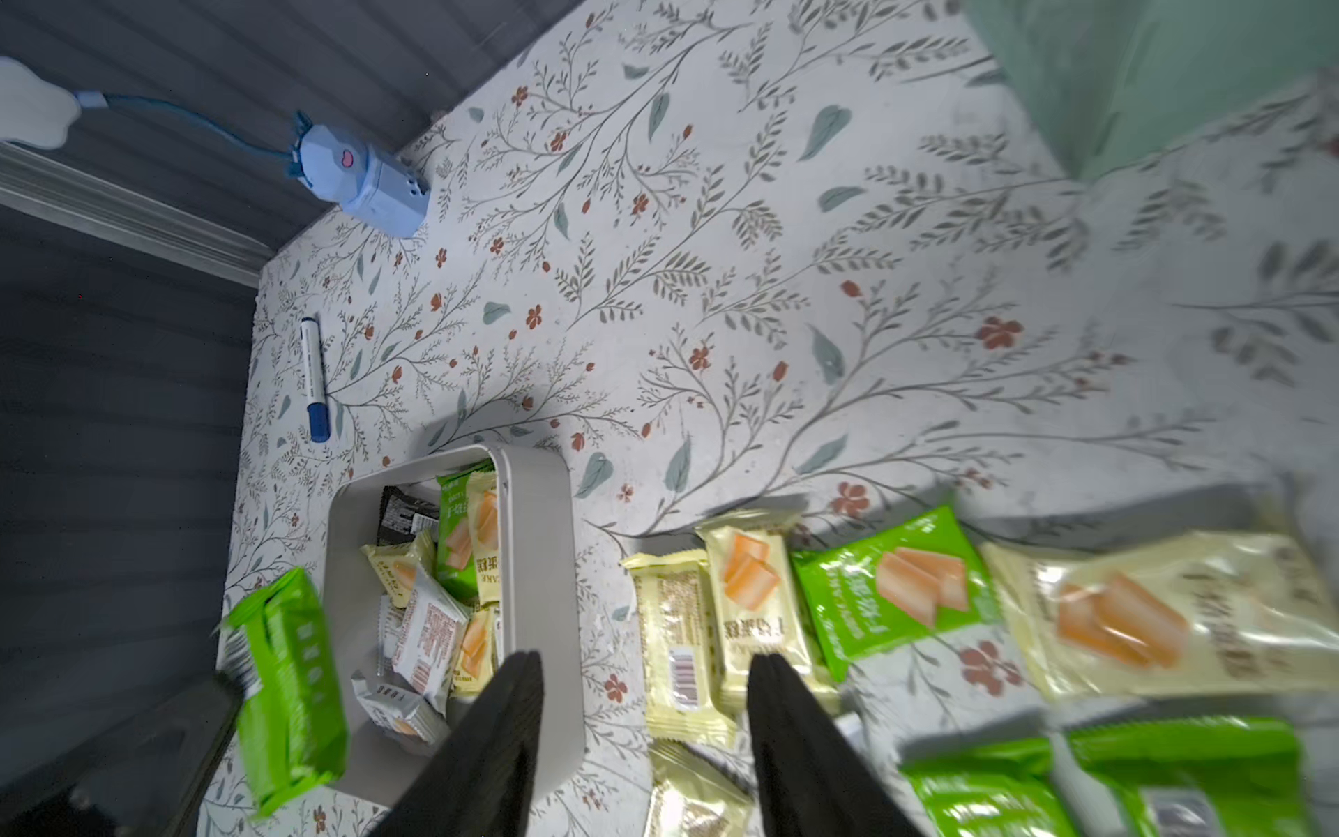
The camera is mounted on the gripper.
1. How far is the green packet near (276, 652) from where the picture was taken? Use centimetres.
17.9 cm.
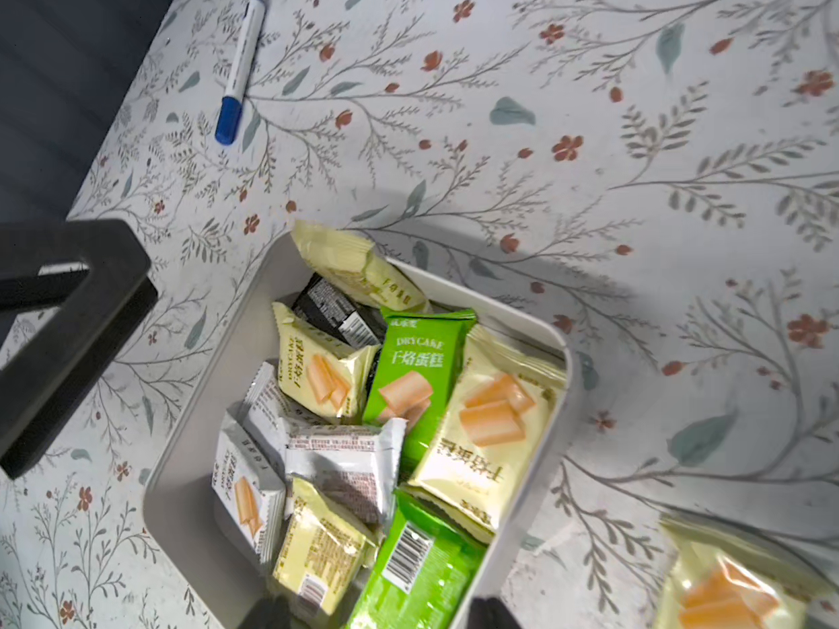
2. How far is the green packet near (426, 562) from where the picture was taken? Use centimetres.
20.1 cm.
